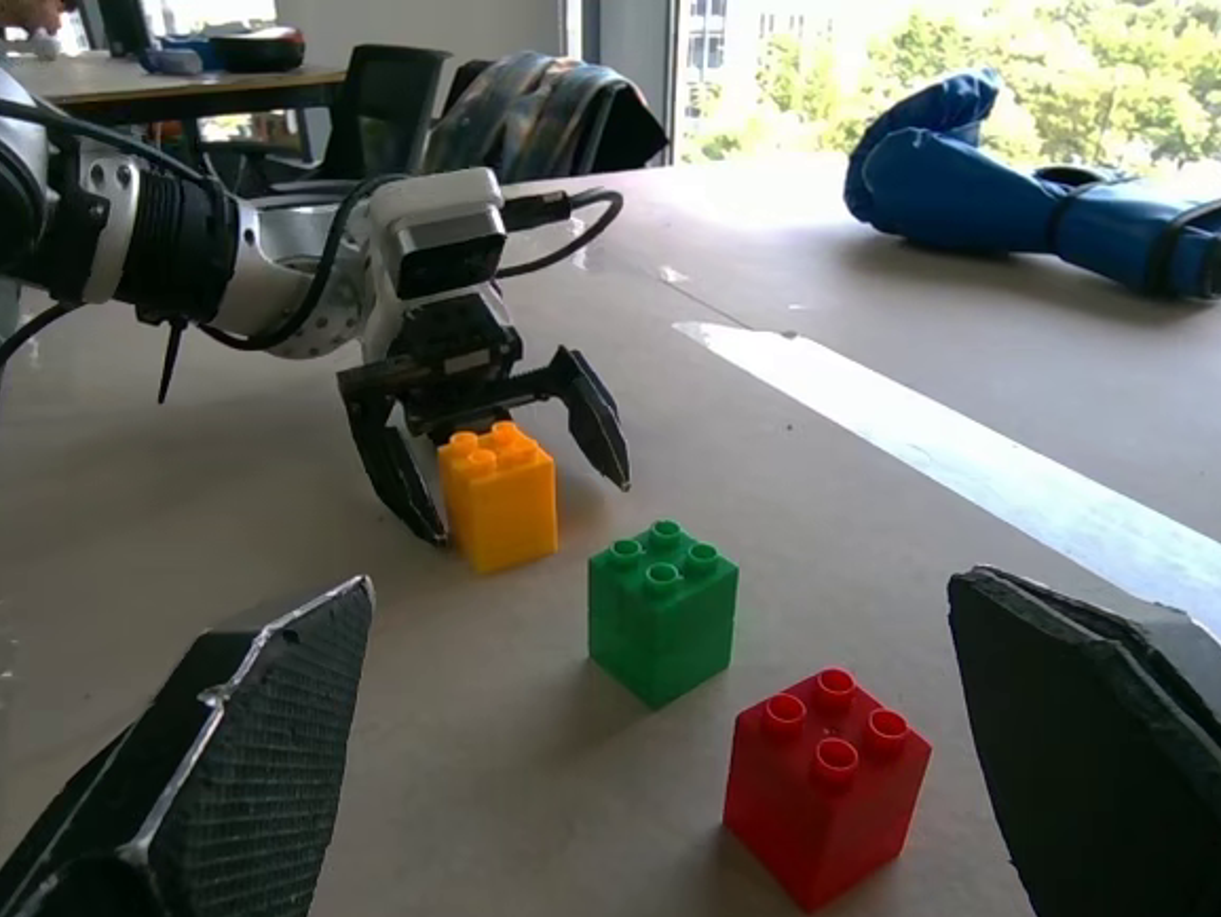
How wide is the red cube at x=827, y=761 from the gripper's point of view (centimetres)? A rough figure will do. 5 cm
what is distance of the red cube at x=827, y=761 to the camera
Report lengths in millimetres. 175 mm
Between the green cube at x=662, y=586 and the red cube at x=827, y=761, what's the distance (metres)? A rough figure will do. 0.06 m
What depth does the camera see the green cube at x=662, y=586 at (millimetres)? 219 mm
